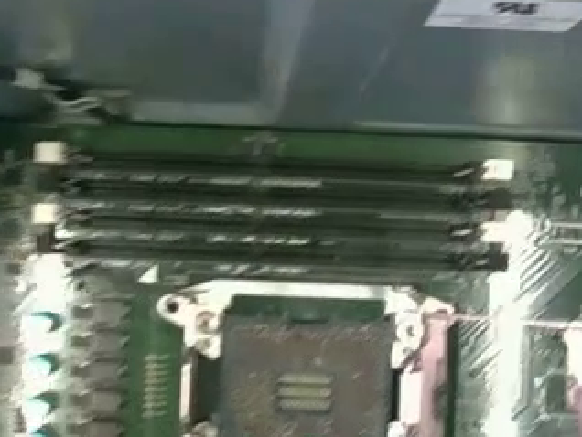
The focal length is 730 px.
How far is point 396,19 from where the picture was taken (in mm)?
156

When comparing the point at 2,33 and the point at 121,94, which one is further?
the point at 121,94

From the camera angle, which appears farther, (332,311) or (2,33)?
(332,311)

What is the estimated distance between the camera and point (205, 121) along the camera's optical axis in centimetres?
25.4

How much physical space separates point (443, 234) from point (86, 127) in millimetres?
131

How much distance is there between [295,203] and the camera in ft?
0.842

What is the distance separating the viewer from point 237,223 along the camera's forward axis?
0.255m

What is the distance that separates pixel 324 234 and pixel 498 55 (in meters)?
0.097

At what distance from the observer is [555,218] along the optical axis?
0.264 metres

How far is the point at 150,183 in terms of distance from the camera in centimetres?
25.4

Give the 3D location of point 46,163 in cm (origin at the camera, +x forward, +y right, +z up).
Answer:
(23.8, -8.1, 1.8)

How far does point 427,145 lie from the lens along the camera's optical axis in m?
0.261

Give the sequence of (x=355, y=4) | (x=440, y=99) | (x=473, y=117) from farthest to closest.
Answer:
(x=473, y=117) > (x=440, y=99) > (x=355, y=4)

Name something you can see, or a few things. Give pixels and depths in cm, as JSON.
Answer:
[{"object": "open socket", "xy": [297, 381], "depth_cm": 25.0}]

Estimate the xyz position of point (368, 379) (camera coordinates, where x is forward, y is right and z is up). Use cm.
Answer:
(25.2, 2.7, -5.6)

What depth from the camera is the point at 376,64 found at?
0.619ft

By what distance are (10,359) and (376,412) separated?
13.0 centimetres

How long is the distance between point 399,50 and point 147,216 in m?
0.114
